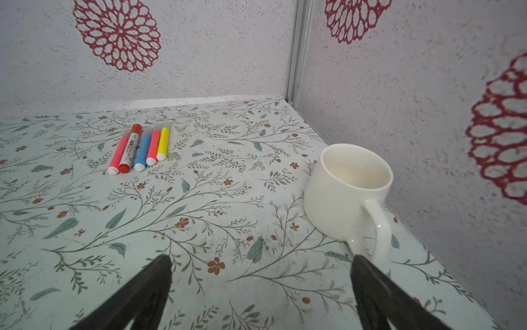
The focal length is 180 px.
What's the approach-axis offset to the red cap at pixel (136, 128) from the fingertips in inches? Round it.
13

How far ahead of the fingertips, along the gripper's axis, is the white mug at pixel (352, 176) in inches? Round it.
6

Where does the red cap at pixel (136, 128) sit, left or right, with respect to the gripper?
left

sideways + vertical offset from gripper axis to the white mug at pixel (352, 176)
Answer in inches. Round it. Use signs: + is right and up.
[5, -2]

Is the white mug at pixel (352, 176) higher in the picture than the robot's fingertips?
yes

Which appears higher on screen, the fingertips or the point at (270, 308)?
the fingertips

